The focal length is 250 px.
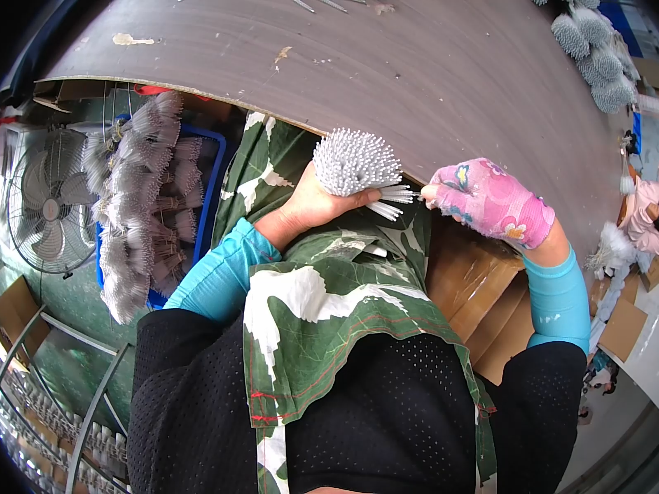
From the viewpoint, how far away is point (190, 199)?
64.8cm

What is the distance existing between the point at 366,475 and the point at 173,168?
73.3 centimetres

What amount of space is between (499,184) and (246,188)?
30.6 cm

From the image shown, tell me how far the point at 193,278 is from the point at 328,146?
0.21m

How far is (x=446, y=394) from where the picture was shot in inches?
6.44

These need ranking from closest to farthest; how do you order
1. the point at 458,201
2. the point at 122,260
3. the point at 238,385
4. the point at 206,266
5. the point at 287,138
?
the point at 238,385 → the point at 458,201 → the point at 206,266 → the point at 287,138 → the point at 122,260

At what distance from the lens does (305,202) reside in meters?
0.29

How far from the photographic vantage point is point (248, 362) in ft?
0.51

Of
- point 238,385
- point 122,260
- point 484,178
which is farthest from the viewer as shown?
point 122,260

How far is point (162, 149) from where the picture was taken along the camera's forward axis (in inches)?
17.91

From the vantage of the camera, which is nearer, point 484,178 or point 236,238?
point 484,178

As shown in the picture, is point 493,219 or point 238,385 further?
point 493,219

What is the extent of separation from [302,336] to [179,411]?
11.4cm

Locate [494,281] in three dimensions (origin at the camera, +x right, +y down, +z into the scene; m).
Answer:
(0.325, 0.065, 0.419)

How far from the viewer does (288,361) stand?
0.546ft

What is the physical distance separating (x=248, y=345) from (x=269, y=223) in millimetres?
166

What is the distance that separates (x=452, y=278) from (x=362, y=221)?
287mm

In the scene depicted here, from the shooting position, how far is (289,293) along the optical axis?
7.64 inches

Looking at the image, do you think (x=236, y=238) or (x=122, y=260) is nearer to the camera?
(x=236, y=238)

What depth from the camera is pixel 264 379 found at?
0.15 metres

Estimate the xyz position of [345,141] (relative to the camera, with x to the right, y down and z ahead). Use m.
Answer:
(0.014, -0.104, 0.234)

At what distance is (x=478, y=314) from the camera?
416 millimetres

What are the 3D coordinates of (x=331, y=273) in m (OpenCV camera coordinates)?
(0.002, 0.025, 0.240)
